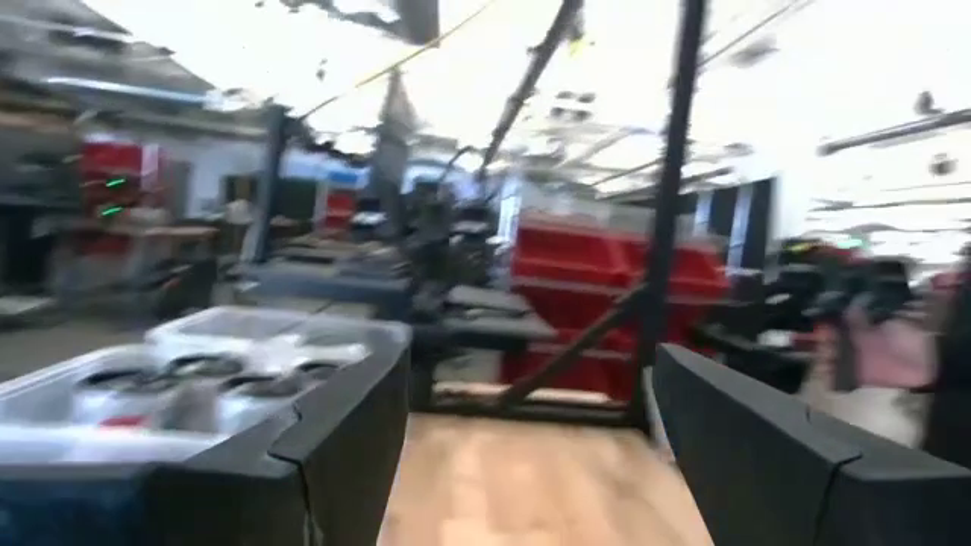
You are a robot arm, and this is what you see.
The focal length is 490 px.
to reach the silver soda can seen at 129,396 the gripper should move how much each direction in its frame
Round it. Left by 24 cm, down by 12 cm and forward by 16 cm
